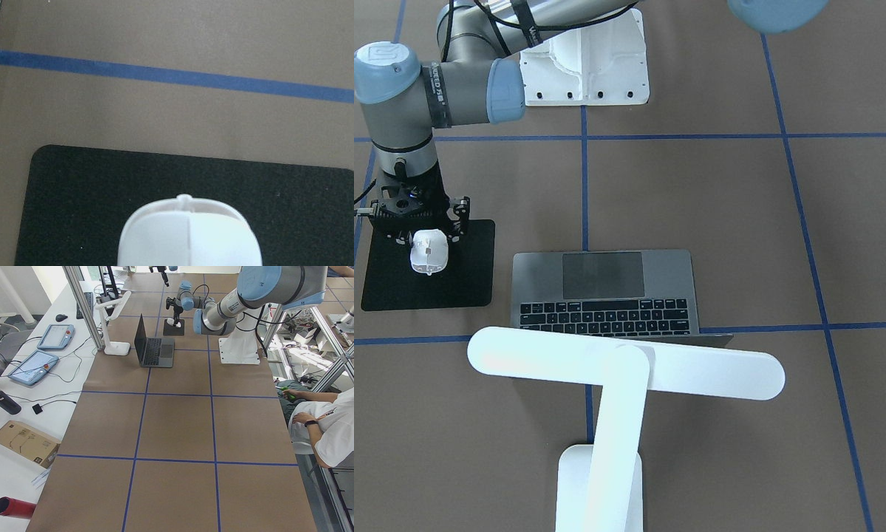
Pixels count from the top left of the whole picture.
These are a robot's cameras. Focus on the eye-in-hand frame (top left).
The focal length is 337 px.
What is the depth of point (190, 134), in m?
0.216
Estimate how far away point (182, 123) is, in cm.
21.8
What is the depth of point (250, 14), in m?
0.242
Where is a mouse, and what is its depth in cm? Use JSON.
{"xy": [190, 251], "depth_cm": 12.1}
